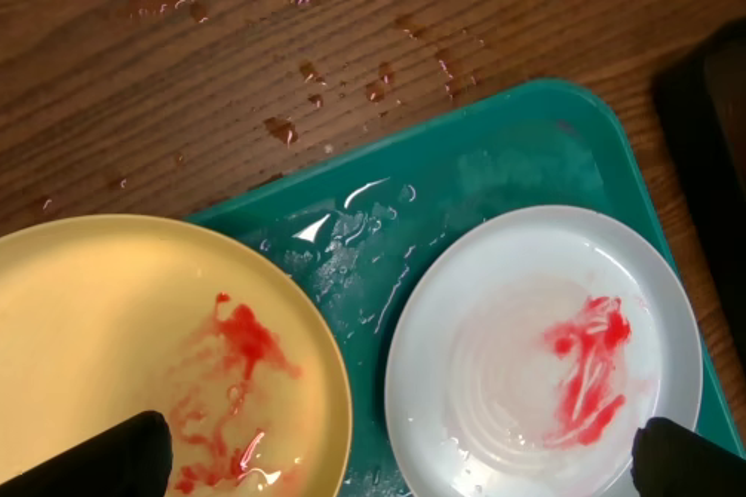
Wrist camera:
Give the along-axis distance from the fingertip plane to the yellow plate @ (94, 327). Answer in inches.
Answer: about 4.1 inches
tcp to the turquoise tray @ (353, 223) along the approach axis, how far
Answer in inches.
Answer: about 6.4 inches
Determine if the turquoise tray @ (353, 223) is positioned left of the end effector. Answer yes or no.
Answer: yes
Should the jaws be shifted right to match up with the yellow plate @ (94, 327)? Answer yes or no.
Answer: no
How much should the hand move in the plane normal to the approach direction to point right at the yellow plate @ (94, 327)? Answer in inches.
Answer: left: 5.3 inches, then down: 1.7 inches
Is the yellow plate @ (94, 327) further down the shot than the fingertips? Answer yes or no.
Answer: no
